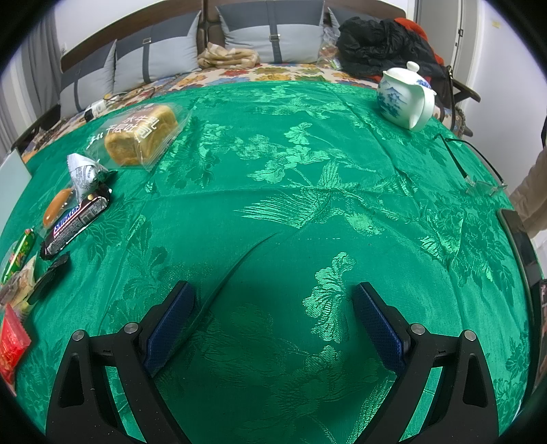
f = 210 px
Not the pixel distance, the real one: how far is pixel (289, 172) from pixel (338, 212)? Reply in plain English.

Estimated: 0.056 m.

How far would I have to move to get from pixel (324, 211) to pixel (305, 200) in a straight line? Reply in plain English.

~0.017 m

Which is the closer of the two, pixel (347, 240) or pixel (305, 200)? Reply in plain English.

It's pixel (347, 240).

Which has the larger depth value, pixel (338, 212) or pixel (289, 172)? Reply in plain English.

pixel (289, 172)

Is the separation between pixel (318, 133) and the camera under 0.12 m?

No

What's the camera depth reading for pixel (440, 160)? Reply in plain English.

0.201 m.

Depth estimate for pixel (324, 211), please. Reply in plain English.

0.148 m or so.

